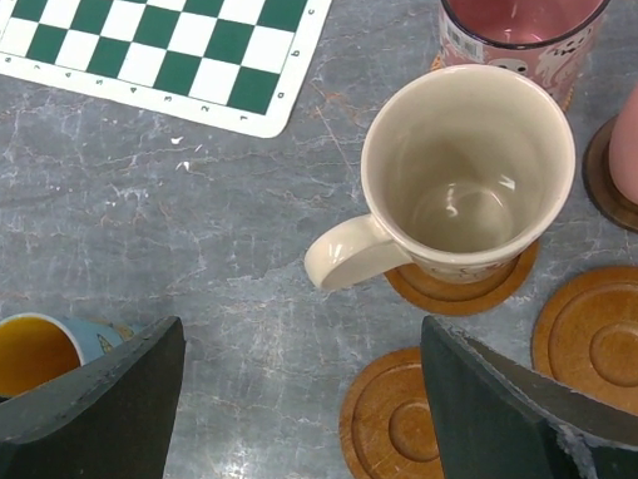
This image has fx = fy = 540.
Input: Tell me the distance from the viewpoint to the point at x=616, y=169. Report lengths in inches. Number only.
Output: 13.3
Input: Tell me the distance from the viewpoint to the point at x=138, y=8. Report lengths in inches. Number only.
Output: 19.4
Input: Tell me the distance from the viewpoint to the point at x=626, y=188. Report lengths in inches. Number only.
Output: 13.2
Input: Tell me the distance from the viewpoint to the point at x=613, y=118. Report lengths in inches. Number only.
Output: 14.6
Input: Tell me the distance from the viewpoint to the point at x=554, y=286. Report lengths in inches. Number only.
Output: 14.2
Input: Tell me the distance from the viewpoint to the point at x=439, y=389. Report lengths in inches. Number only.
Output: 5.1
